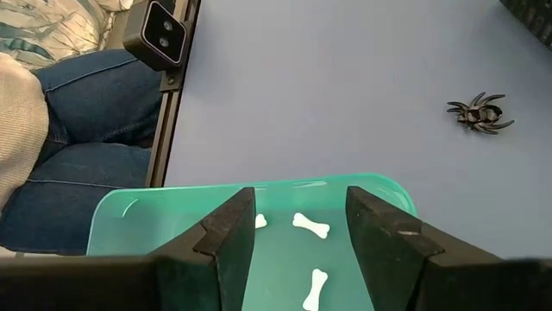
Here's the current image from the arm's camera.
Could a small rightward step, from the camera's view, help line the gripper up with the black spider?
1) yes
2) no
1) yes
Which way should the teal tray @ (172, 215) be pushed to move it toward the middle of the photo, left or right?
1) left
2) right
2) right
